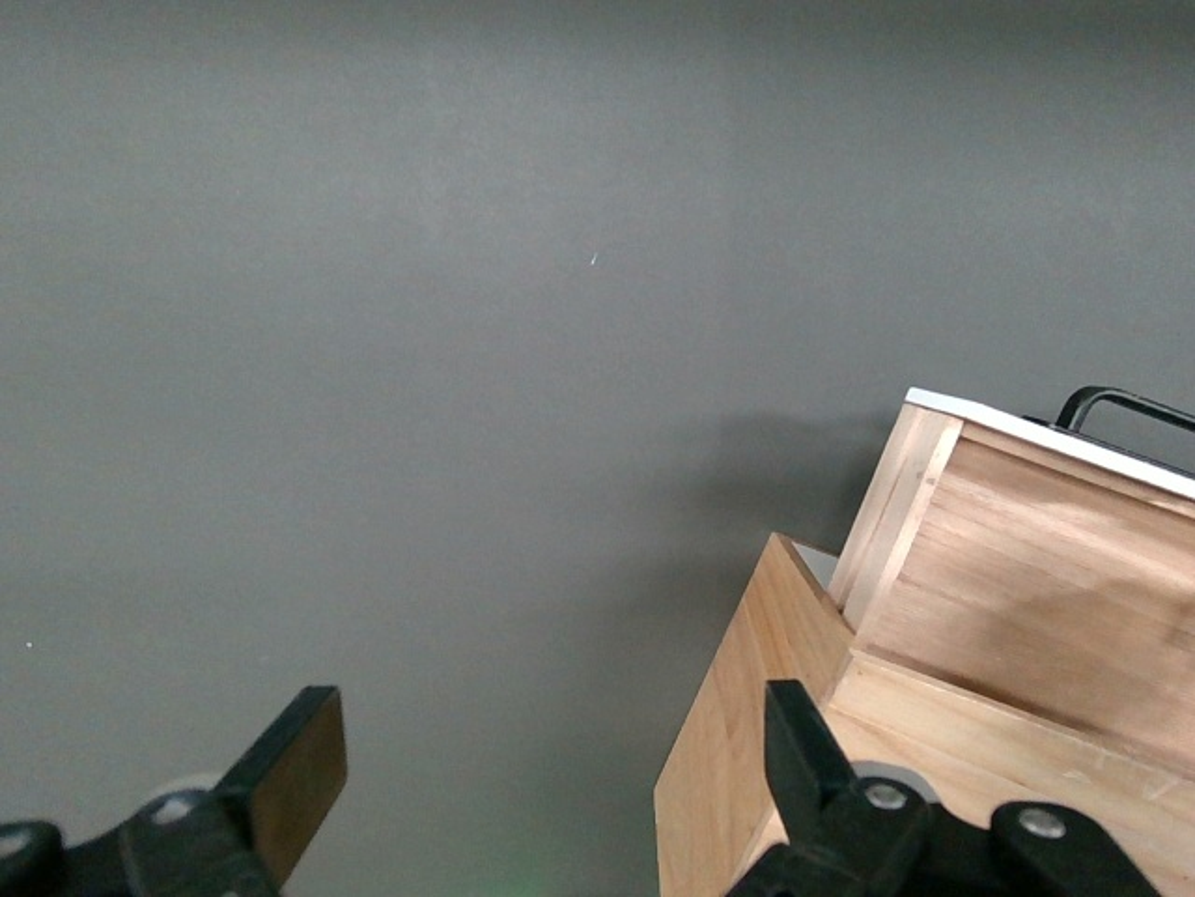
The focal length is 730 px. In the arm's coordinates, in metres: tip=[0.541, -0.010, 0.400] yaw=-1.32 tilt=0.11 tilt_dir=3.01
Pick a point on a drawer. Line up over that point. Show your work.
Drawer: pixel (1046, 580)
Going straight down, the gripper lands at: (610, 438)
Offset right in the picture ~ 0.279 m
Offset up in the picture ~ -0.076 m
Picture right, in the arm's axes = (cos(yaw), sin(yaw)) = (cos(-1.32), sin(-1.32)) = (0.248, -0.969)
Picture up, in the arm's axes = (-sin(yaw), cos(yaw)) = (0.969, 0.248)
Move = offset right * picture right + offset up * picture up = 0.279 * (0.248, -0.969) + (-0.076) * (0.969, 0.248) = (-0.004, -0.289) m
Target = tip + move = (0.541, -0.010) + (-0.004, -0.289) = (0.537, -0.299) m
Distance to move = sqrt((-0.004)**2 + (-0.289)**2) = 0.289 m
Already lined up (within 0.02 m)? 0.289 >= 0.02, so no
